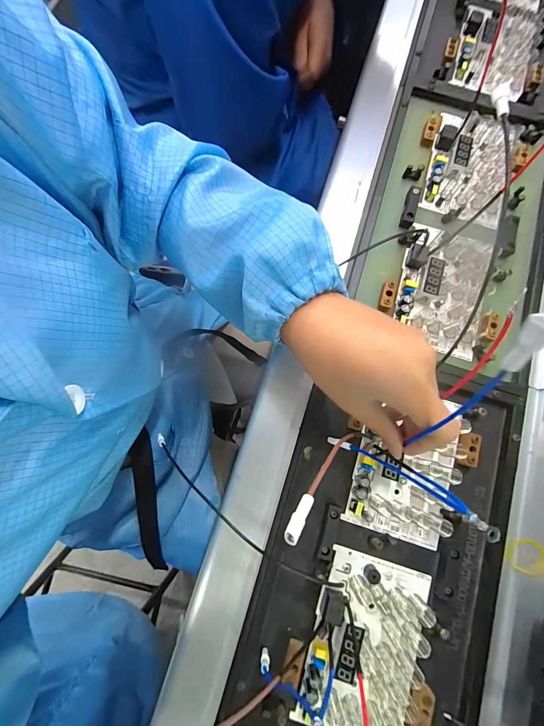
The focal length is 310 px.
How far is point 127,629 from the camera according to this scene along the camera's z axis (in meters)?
0.597

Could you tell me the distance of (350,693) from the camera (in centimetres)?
25.5

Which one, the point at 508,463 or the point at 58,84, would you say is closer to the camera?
the point at 58,84

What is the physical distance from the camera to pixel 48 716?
0.409m

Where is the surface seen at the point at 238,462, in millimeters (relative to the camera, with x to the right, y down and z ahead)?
(-33, 97, 299)

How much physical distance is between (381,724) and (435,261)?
1.319 feet

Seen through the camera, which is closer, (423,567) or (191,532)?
(423,567)

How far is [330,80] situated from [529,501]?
67.9cm

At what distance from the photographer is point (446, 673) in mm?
257

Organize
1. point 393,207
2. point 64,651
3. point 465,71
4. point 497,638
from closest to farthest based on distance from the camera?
point 497,638 < point 393,207 < point 465,71 < point 64,651

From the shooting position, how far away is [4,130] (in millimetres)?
147

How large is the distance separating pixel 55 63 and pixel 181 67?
1.273 ft

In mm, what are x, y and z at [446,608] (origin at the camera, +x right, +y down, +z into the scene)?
(152, 214, 268)

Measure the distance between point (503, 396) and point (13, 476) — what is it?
1.304ft

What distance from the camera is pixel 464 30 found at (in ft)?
1.291

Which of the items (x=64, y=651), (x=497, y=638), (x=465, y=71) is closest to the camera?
(x=497, y=638)

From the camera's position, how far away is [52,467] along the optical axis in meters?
0.205

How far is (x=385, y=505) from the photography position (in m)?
0.282

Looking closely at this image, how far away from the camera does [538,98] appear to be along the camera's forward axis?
0.371 m

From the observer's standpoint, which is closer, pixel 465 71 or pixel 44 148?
pixel 44 148

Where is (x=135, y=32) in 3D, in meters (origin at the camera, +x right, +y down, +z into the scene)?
(-0.194, -0.469, 0.436)

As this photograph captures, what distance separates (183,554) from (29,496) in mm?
303

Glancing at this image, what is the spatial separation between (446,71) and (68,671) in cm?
97.7
